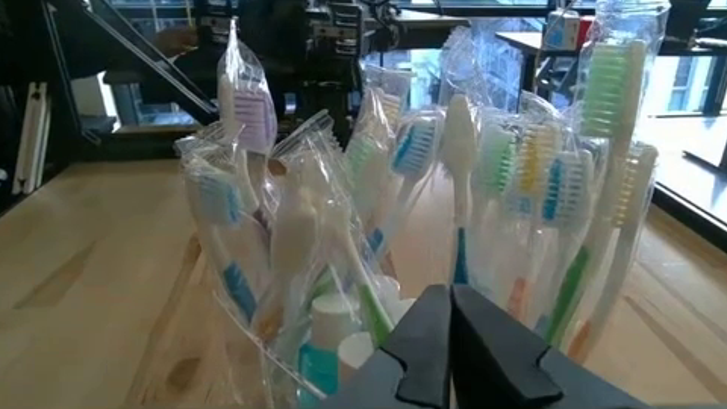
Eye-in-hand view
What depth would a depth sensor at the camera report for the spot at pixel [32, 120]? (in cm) 64.9cm
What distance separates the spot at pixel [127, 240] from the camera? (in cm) 49.1cm
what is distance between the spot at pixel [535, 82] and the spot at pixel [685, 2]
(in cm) 84.7cm
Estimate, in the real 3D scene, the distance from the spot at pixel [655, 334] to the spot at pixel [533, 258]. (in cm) 23.5cm
